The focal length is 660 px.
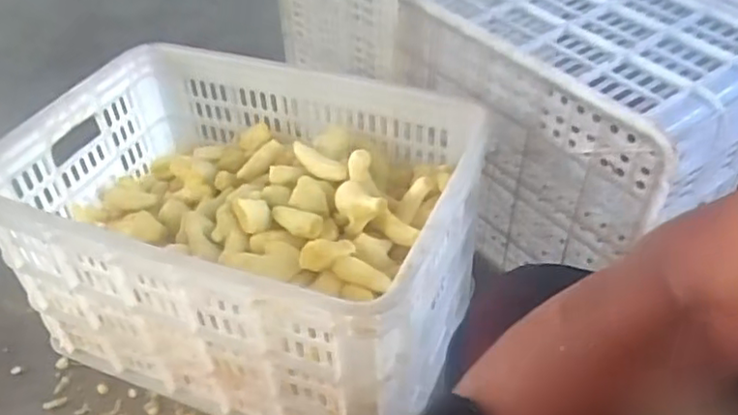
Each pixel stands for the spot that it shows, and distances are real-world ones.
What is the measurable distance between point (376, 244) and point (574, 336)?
469 mm

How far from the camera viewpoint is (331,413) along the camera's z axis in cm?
69.6

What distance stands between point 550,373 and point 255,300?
1.136ft

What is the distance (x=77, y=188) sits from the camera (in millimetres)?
871

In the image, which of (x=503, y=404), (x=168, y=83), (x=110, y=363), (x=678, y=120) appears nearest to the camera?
(x=503, y=404)

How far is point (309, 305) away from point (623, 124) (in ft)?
1.213

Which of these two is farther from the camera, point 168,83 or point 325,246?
point 168,83

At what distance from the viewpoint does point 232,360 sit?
698 millimetres

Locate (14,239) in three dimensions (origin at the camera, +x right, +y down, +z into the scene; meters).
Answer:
(-0.391, 0.035, 0.725)

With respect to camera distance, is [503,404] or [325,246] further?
[325,246]

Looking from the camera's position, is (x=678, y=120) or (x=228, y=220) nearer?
(x=678, y=120)

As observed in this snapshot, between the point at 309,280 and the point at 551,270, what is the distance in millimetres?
360

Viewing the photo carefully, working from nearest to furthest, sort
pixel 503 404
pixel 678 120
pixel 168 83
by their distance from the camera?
pixel 503 404, pixel 678 120, pixel 168 83

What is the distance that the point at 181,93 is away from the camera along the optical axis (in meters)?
0.961

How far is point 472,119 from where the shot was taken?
0.805 metres

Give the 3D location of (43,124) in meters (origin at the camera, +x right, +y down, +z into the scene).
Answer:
(-0.394, -0.100, 0.797)

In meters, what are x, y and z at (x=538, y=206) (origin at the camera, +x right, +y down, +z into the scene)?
(0.203, -0.001, 0.800)

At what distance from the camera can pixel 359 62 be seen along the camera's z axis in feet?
3.318

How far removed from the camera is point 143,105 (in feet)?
3.156

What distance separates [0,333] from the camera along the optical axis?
0.902m

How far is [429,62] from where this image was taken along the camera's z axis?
0.886 meters

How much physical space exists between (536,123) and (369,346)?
358 millimetres

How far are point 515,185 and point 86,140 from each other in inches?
22.34
